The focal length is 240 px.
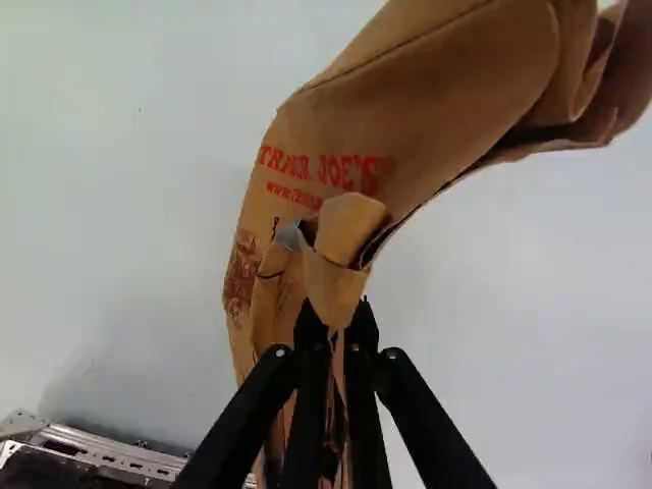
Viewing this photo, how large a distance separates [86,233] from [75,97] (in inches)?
9.75

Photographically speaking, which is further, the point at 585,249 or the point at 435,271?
the point at 585,249

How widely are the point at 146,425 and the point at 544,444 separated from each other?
123.2cm

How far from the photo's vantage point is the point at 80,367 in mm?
467

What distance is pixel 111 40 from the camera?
422mm

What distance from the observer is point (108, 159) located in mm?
444

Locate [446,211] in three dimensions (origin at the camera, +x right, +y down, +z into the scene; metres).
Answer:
(0.292, -0.117, 0.631)

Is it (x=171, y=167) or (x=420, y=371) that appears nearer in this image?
(x=171, y=167)

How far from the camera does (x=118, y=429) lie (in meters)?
0.500

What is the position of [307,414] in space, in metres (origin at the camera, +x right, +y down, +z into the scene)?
(-0.011, 0.063, 0.096)

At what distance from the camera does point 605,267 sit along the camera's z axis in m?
0.806

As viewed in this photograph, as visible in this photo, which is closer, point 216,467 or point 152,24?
point 216,467

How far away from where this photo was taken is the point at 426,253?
630mm

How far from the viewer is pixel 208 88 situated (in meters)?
0.471

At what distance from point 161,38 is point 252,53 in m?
0.165

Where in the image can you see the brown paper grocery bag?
(408, 102)

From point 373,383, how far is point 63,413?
28.04 inches

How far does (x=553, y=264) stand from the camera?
742 millimetres
